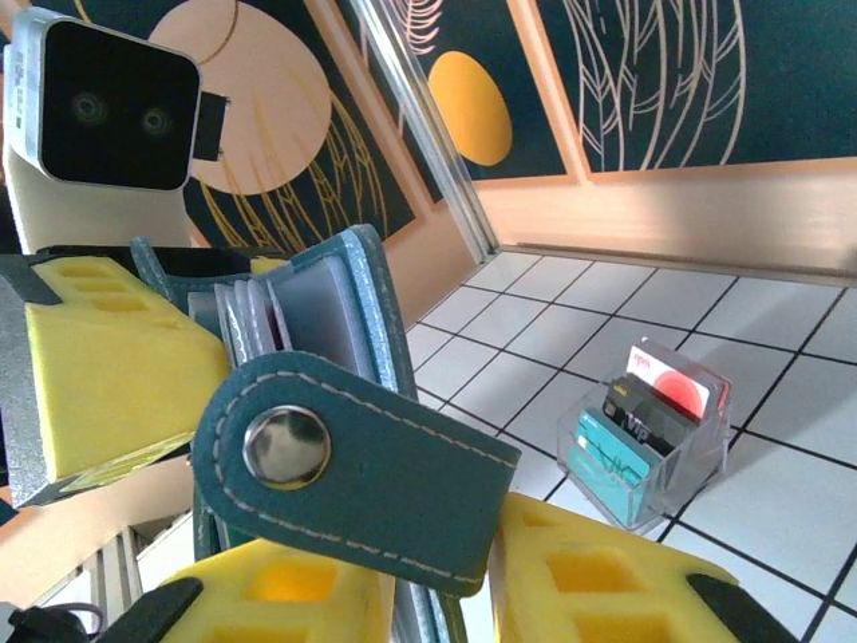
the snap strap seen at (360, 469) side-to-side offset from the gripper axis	Left: 1.0 centimeters.
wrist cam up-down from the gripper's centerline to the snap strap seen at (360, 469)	Up: 2.7 centimeters.
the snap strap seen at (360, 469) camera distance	6.7 centimeters.
